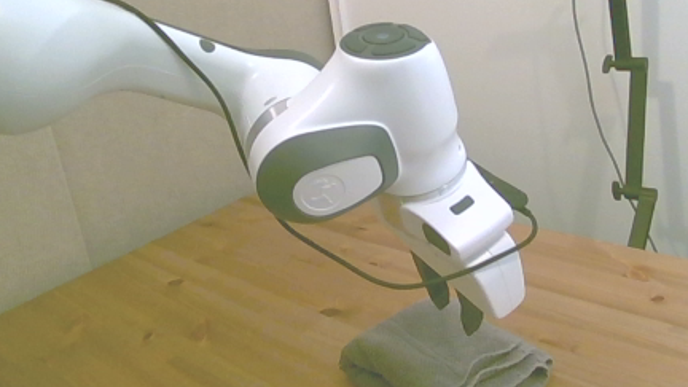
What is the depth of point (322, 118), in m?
0.464
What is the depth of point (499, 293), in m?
0.518
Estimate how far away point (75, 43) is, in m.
0.389
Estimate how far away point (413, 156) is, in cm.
49.8
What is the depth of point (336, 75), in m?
0.469
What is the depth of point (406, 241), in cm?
62.9
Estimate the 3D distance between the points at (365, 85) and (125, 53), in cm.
18.1
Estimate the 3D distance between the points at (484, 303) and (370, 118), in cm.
19.8
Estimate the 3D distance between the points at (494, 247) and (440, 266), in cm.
8.6
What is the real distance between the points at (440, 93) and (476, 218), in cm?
10.9
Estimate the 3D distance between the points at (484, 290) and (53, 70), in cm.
35.6
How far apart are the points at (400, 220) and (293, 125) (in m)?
0.141
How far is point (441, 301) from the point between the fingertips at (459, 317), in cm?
2.4
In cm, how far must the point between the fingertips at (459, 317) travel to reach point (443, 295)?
2.9
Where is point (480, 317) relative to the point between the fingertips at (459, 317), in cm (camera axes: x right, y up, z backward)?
1.7, 1.0, 2.9
